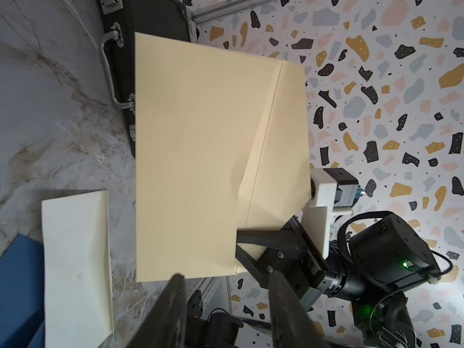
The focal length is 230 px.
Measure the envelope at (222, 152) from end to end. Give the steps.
Real span ~ 19.8 cm
Edges: (222, 49), (223, 275)
Apparent span = sqrt((223 - 222)**2 + (275 - 49)**2) = 226 px
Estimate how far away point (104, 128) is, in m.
0.37
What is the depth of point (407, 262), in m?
0.23
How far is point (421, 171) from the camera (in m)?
0.61
